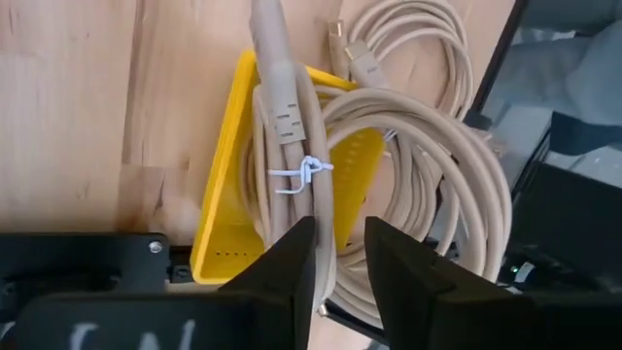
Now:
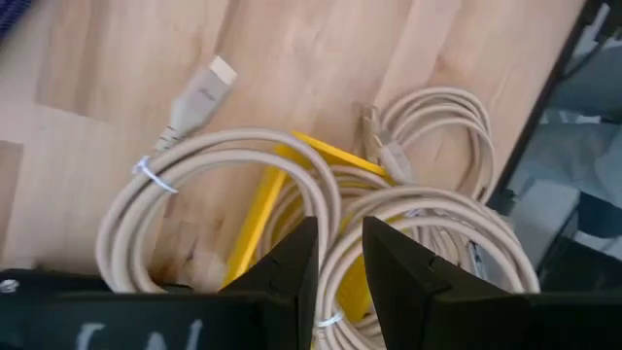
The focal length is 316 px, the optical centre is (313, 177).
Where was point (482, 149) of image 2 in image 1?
[458, 62]
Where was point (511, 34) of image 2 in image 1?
out of view
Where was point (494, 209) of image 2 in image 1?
[472, 127]
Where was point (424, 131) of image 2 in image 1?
[396, 46]
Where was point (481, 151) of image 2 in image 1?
[457, 64]
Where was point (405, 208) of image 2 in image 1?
[383, 124]
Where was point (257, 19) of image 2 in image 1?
out of view
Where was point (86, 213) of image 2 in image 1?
[27, 166]
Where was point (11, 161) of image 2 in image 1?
out of view
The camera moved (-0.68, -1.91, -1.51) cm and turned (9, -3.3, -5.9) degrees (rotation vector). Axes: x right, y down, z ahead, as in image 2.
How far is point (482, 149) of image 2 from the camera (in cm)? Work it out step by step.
In image 1: (458, 62)
Lens distortion: small
With the camera's turn undone = (458, 62) rotated by (-9, 3.3, 5.9) degrees = (483, 129)
Shift in y = 129 − 149 = -20 px
Pixels from centre = 129 − 177 = -48 px
Depth = (focal length × move down − pixels from centre × move ahead) / shift = (316 × (-1.91) − (-48) × (-1.51)) / (-20) = (-603.56 − 72.48) / (-20) = -676.04 / (-20) = 33.8 cm
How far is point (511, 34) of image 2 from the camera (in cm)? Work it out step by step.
In image 1: out of view, so can't triangulate
Depth ≈ 31.1 cm
